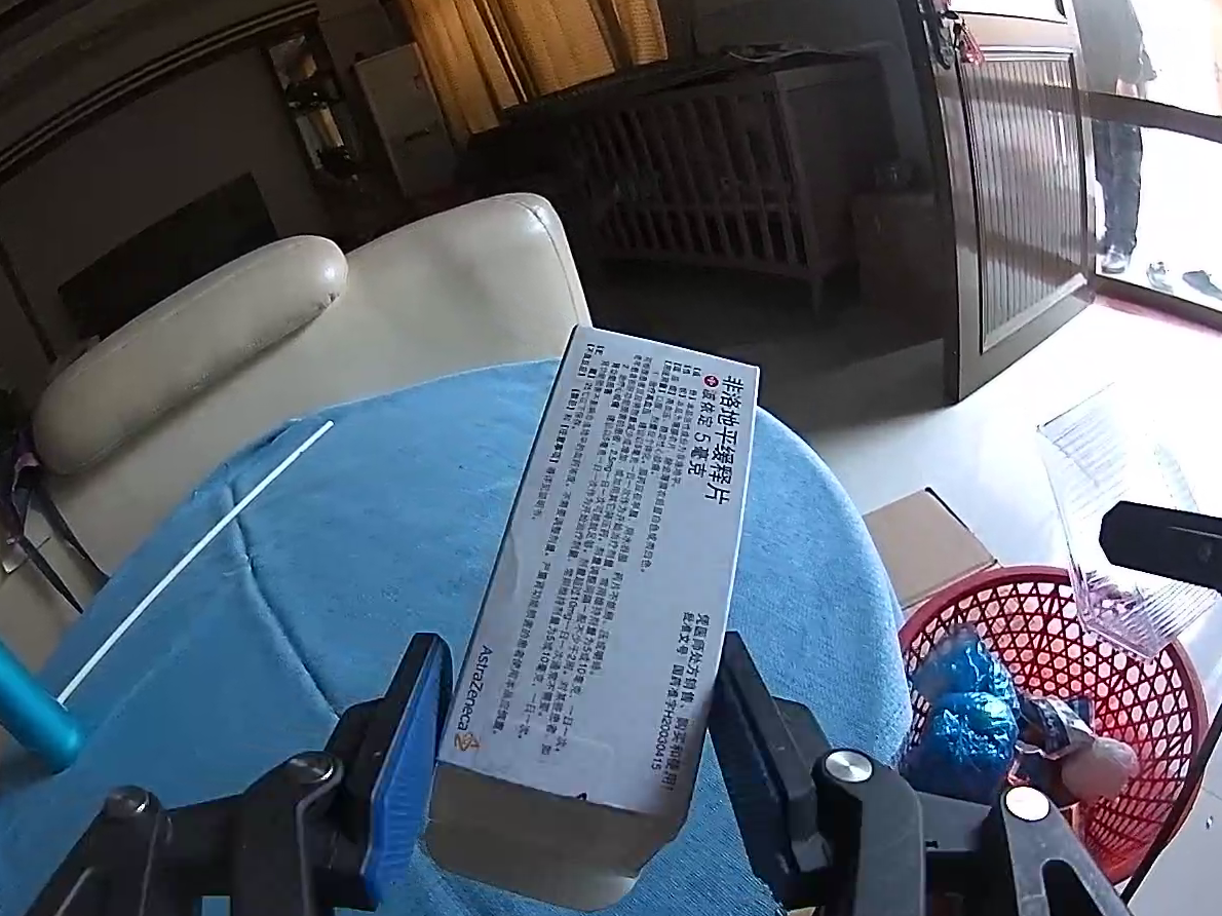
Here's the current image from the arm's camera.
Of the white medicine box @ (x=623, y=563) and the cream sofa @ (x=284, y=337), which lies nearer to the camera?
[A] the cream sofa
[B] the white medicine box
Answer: [B] the white medicine box
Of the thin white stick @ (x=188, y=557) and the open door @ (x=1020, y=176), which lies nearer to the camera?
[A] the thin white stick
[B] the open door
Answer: [A] the thin white stick
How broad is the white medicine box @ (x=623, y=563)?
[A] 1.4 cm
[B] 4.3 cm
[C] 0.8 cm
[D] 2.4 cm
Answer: [B] 4.3 cm
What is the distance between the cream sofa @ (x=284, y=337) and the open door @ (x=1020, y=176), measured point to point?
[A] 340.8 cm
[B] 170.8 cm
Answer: [B] 170.8 cm
